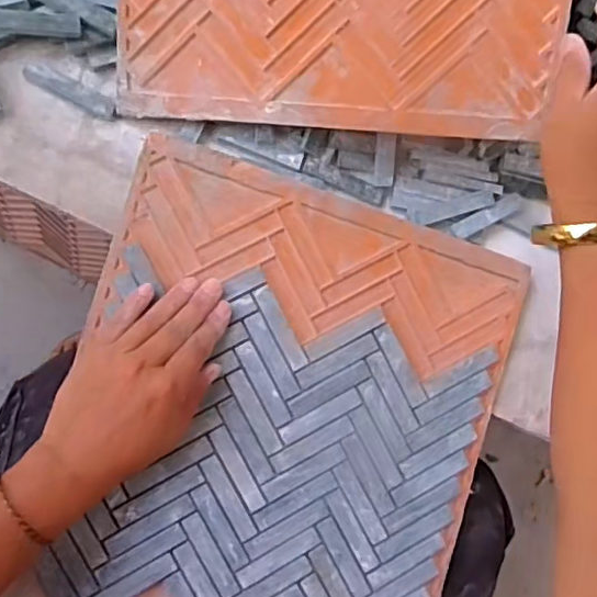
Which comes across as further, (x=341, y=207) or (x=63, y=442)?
(x=341, y=207)

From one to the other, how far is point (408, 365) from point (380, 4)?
242 mm

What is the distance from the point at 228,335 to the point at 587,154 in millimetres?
246

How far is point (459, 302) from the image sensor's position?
457 mm

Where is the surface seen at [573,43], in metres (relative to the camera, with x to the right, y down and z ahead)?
(0.163, -0.151, 0.381)

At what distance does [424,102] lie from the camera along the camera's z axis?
43.3cm

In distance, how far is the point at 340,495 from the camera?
429 millimetres

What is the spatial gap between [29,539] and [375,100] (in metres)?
0.35

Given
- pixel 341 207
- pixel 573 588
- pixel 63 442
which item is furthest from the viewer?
pixel 341 207

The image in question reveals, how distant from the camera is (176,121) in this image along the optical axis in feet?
1.45

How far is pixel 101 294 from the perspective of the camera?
422 millimetres

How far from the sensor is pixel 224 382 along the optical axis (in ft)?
1.39

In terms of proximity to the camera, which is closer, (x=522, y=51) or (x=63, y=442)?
(x=63, y=442)

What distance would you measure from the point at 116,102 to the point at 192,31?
0.07 m

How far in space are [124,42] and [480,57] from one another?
9.33 inches

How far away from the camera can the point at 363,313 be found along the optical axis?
444 mm

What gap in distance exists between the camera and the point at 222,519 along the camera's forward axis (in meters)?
0.41

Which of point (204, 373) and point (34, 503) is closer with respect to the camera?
point (34, 503)

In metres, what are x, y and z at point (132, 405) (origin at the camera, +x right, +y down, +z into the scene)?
(-0.099, 0.064, 0.365)

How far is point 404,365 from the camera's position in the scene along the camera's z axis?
0.44 metres

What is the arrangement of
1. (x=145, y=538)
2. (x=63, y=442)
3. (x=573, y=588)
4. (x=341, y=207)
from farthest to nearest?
1. (x=341, y=207)
2. (x=145, y=538)
3. (x=63, y=442)
4. (x=573, y=588)

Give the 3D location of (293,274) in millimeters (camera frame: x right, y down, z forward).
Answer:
(-4, -16, 440)

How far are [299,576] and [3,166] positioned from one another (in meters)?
0.34
